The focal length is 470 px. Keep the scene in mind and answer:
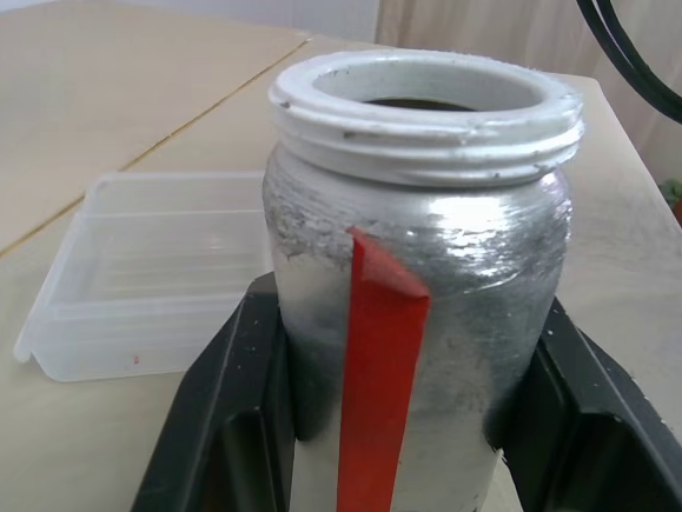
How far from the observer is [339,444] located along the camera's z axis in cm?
6.8

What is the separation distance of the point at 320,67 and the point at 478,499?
80mm

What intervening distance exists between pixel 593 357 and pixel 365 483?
0.038 m

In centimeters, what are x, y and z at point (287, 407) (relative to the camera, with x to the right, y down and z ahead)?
(-0.8, 2.4, 7.2)

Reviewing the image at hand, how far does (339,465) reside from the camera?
70 mm

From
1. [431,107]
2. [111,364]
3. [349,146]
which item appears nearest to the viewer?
[349,146]

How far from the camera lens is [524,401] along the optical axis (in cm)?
7.0

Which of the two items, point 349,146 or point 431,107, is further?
point 431,107

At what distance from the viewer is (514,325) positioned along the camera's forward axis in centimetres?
6.1

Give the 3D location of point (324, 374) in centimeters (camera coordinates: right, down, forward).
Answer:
(-0.2, 1.7, 6.7)

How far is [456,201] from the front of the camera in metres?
0.056

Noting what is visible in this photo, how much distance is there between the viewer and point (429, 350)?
0.060 m

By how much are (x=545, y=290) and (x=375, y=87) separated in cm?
4.0

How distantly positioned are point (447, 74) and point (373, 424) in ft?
0.179

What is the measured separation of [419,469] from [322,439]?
0.016 m

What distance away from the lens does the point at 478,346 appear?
6.0 centimetres

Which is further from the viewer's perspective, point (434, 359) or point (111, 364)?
point (111, 364)

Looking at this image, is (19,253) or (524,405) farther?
(19,253)

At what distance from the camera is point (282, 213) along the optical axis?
62mm

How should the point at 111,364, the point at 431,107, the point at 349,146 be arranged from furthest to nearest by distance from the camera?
the point at 111,364, the point at 431,107, the point at 349,146

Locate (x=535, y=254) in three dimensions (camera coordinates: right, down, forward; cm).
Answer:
(2.5, 0.0, 5.9)

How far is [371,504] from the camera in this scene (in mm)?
72

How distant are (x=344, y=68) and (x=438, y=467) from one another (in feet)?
0.207
